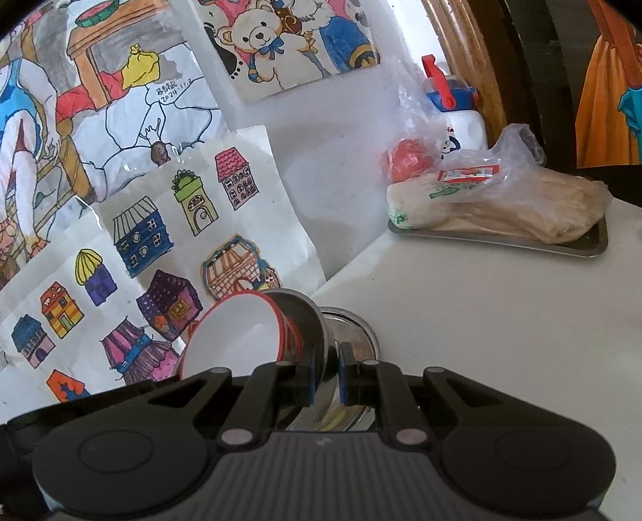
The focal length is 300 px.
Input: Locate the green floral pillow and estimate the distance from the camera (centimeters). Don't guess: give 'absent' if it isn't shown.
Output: absent
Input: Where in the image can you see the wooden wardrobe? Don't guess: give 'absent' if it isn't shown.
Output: absent
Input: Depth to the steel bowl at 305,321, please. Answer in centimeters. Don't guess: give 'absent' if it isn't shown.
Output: It's about 16.3 centimeters away.
